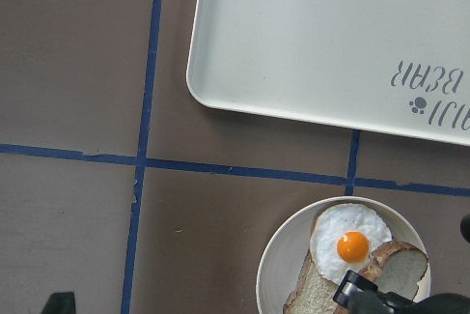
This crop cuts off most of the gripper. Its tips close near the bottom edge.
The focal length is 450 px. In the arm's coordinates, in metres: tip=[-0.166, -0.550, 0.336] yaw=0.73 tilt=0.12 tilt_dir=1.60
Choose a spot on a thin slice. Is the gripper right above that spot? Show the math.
Thin slice: pixel (308, 300)
Spot straight below the gripper: (164, 188)
Gap right in the picture ≈ 0.157 m
Gap up in the picture ≈ -0.129 m
Picture right, in the arm's axes = (cos(yaw), sin(yaw)) = (cos(0.73), sin(0.73)) = (0.745, 0.667)
Picture up, in the arm's axes = (-sin(yaw), cos(yaw)) = (-0.667, 0.745)
Move = gap right × picture right + gap up × picture up = 0.157 × (0.745, 0.667) + (-0.129) × (-0.667, 0.745) = (0.203, 0.009) m
Goal = tip + move = (-0.166, -0.550) + (0.203, 0.009) = (0.037, -0.541) m
Length of the move = √(0.203² + 0.009²) = 0.203 m
Lined up (within 0.02 m)? 0.203 ≥ 0.02, so no
